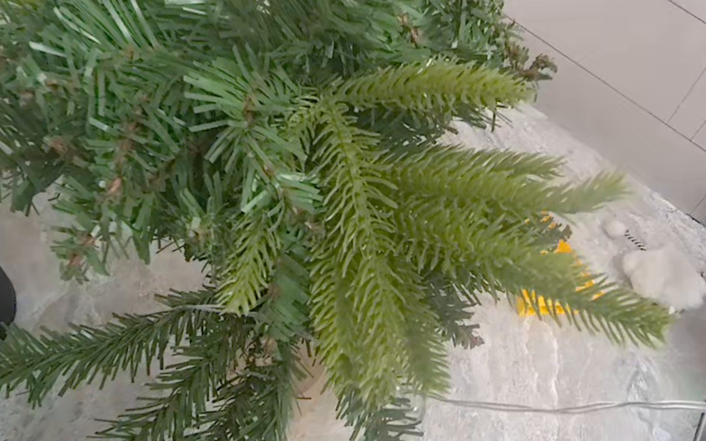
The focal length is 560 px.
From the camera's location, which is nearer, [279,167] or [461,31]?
[279,167]

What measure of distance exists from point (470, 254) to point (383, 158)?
0.155ft

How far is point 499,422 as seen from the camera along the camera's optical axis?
1.435 ft

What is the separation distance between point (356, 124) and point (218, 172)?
0.161ft

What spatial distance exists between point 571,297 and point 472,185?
4.4 centimetres

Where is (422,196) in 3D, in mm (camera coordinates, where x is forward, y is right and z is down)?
(180, 24, -7)

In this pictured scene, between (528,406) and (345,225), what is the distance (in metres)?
0.34

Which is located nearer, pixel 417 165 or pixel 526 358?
pixel 417 165

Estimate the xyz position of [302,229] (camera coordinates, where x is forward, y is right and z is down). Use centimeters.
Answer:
(19.1, -1.5, 0.4)

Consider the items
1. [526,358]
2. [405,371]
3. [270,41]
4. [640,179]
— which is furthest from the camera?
[640,179]

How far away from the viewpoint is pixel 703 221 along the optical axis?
2.299 feet

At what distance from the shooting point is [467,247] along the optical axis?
0.17 metres

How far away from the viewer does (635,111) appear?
2.315 feet

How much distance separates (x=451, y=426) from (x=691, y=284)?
315mm

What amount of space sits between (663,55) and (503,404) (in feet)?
1.55

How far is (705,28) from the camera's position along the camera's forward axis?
60.4 centimetres

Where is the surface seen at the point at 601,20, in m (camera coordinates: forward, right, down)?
(0.682, 0.320, -0.239)

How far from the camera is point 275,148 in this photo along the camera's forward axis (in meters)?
0.19

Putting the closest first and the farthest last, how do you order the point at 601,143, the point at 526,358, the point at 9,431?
1. the point at 9,431
2. the point at 526,358
3. the point at 601,143

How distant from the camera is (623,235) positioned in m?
0.60

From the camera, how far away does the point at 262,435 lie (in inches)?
9.87

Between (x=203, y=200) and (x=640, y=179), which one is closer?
(x=203, y=200)

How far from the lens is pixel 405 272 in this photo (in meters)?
0.18
